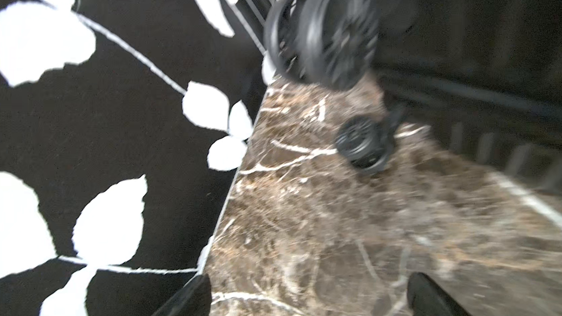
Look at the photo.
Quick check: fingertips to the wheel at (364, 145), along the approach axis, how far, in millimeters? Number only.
145
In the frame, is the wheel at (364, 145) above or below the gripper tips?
above
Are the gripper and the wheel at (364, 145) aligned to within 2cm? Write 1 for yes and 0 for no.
0
